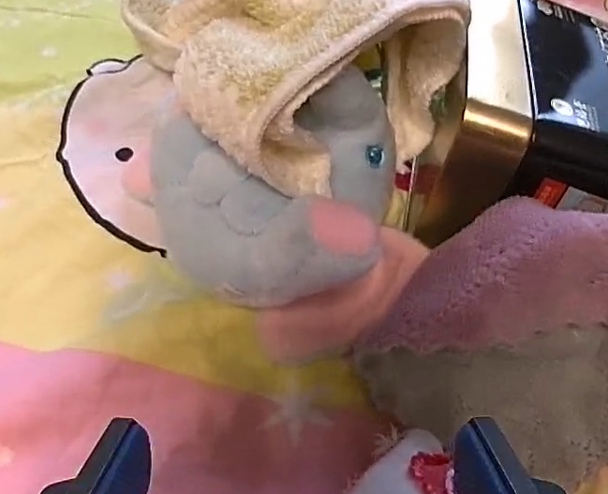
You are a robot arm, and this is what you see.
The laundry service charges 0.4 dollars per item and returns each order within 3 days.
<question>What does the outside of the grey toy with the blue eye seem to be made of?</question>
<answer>Soft plush fabric</answer>
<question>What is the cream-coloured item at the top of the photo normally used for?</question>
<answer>Drying or wiping things</answer>
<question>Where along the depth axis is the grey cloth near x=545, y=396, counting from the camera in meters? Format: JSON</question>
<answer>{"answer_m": 0.177}</answer>
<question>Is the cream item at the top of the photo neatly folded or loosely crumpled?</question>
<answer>Loosely crumpled</answer>
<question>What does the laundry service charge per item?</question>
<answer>The laundry service charges 0.4 dollars per item.</answer>
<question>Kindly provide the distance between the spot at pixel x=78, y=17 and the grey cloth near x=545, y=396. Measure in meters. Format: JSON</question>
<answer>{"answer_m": 0.307}</answer>
